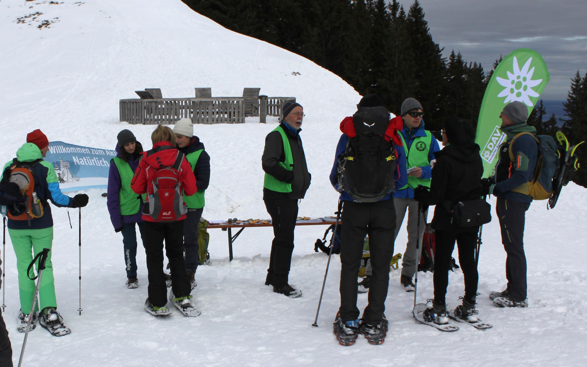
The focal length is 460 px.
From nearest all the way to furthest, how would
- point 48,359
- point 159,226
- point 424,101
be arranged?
point 48,359, point 159,226, point 424,101

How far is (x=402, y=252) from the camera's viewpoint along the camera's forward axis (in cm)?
751

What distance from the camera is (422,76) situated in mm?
38938

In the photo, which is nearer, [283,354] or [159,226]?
[283,354]

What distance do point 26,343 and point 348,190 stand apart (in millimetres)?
2955

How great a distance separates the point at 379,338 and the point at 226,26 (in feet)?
134

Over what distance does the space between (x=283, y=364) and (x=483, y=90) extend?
46105mm

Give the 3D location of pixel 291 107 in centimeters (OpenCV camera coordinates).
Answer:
(-2, -80, 484)

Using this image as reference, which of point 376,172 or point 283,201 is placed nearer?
point 376,172

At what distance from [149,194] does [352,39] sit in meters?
37.8

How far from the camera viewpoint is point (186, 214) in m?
5.20

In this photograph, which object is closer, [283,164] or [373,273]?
[373,273]

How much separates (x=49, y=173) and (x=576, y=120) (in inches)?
1990

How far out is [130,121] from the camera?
15.8 meters

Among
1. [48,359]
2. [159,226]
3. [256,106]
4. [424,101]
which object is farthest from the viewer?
[424,101]

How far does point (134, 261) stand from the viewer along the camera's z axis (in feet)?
17.8

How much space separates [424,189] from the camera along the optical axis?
4254 millimetres

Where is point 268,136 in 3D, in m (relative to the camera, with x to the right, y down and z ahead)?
(-0.26, -0.49, 4.81)

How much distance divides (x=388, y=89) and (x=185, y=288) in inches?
1344

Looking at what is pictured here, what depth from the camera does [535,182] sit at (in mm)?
4555

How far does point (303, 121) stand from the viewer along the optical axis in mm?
16797

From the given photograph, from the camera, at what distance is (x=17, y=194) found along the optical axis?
3.91 m

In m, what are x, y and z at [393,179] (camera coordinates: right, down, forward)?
(0.83, -0.04, 3.82)
